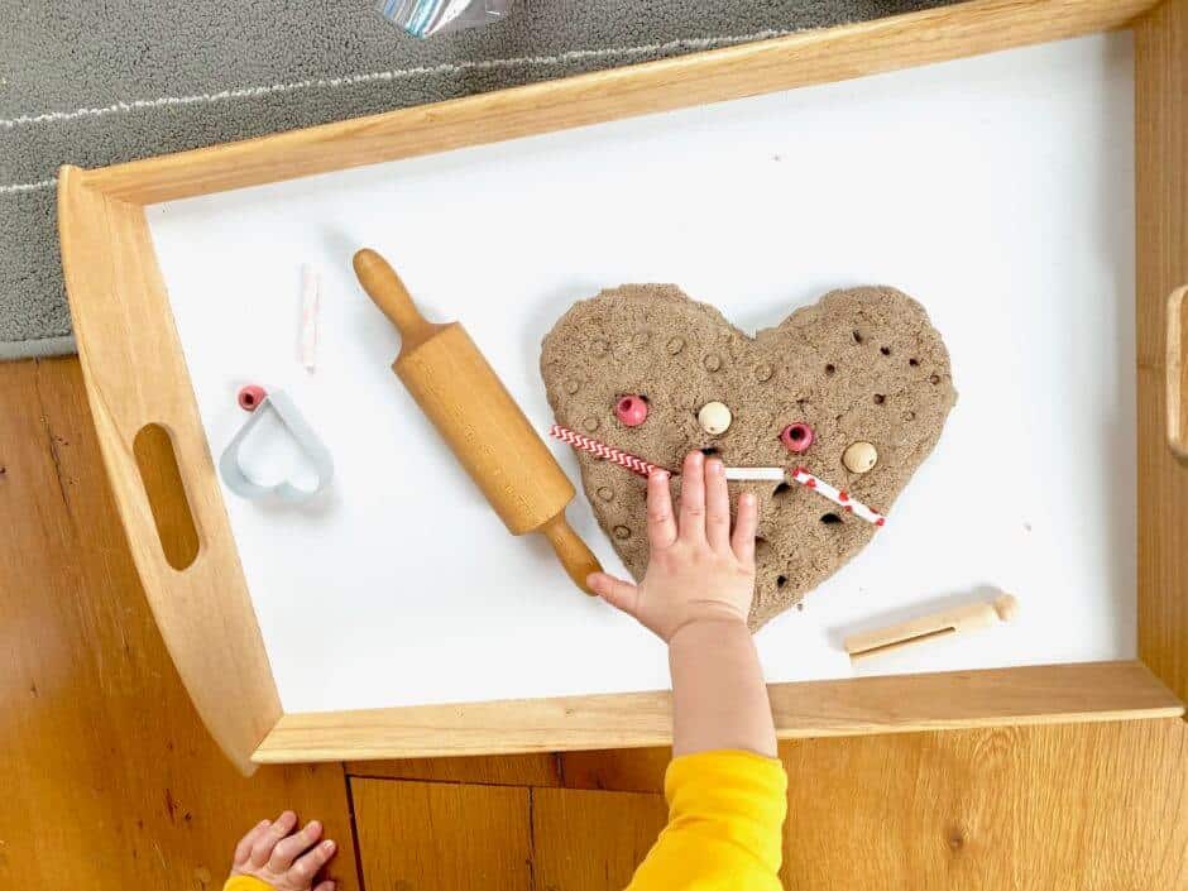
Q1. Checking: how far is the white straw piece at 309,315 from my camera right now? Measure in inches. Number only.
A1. 29.8

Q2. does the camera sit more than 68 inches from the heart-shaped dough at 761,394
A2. no

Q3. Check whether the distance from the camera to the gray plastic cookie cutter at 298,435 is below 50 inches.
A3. yes

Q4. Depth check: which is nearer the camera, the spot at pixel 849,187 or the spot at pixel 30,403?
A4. spot at pixel 849,187

